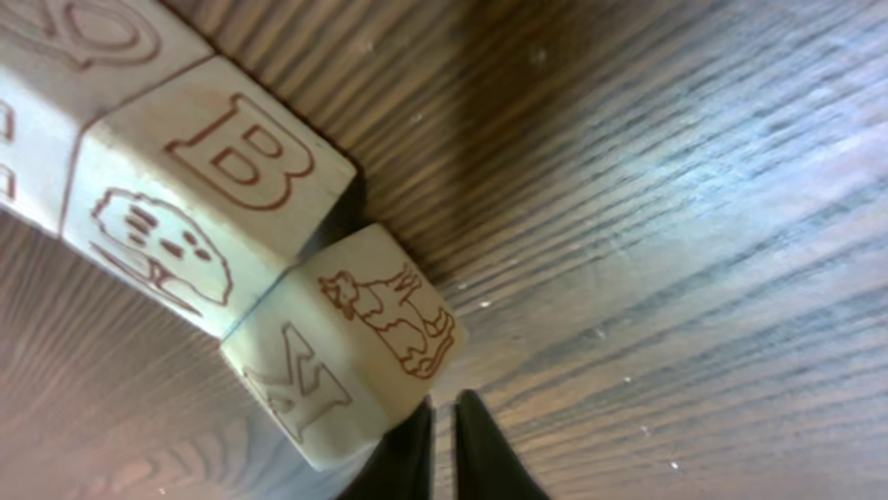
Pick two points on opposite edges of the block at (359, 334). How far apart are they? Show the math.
Real size ≈ 3.8 cm
Endpoints: (268, 410), (426, 280)
Size in the image = √((426 − 268)² + (410 − 280)²) = 205 px
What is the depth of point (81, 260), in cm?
13.3
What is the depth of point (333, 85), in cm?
7.8
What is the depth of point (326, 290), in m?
0.076
